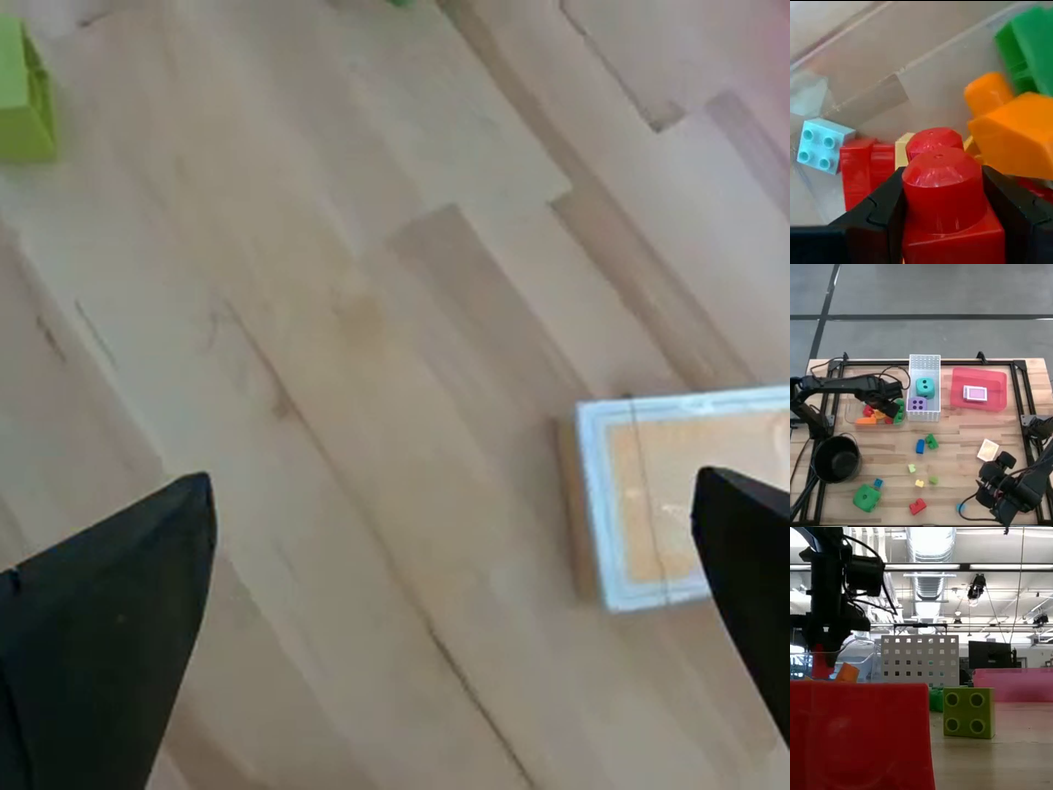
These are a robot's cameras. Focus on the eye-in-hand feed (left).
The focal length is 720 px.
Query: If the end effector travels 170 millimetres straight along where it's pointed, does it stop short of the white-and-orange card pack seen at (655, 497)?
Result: no
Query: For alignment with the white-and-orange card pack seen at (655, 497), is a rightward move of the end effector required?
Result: yes
